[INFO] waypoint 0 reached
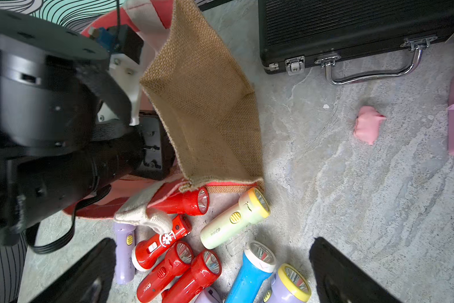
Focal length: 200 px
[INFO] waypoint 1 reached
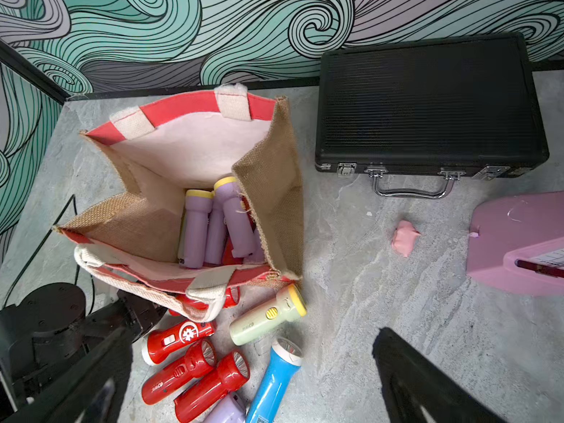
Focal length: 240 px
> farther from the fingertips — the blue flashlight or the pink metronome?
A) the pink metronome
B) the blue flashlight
A)
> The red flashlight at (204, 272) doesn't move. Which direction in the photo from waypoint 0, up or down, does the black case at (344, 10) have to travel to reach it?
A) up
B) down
B)
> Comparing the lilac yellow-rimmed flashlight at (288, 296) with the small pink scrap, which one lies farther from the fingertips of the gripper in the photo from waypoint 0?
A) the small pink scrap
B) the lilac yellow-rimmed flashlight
A)
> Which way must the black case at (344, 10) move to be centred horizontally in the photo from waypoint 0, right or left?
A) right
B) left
B)
